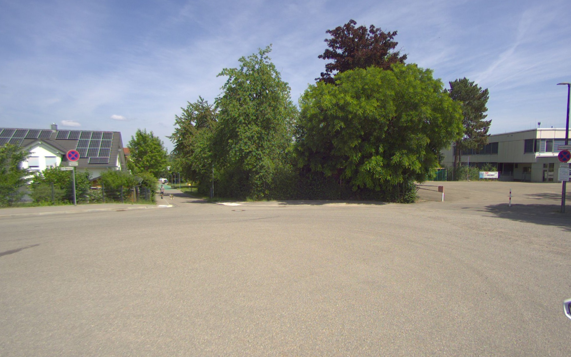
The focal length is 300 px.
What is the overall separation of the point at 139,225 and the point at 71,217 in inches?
168

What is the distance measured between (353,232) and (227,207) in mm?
10296

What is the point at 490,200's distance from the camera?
19.3 m

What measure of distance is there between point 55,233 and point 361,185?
17.9m

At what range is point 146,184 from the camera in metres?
25.1

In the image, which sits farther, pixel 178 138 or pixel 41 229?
pixel 178 138

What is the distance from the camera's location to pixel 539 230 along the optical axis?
963 cm

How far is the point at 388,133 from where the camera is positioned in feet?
77.1

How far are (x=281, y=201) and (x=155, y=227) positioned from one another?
1210 cm

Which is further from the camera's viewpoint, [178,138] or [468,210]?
[178,138]

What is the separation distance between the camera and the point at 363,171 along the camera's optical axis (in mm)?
20433

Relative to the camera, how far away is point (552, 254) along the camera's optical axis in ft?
21.3

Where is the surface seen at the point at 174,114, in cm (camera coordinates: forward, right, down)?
(5026, -1846, -1028)

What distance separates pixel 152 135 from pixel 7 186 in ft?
149

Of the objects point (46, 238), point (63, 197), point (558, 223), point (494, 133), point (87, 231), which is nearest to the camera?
point (46, 238)

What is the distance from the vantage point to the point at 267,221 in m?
11.2

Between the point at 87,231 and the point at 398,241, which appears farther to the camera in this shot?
the point at 87,231

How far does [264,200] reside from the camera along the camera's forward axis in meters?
22.2

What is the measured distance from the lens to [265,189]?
2317 centimetres

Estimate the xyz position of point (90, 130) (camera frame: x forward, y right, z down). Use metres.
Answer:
(34.80, -22.56, -5.34)

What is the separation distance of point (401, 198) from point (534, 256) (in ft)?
47.3

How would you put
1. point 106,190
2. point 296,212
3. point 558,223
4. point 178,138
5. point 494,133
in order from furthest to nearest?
point 494,133 → point 178,138 → point 106,190 → point 296,212 → point 558,223

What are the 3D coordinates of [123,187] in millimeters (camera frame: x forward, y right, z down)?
(19624, -10561, 564)
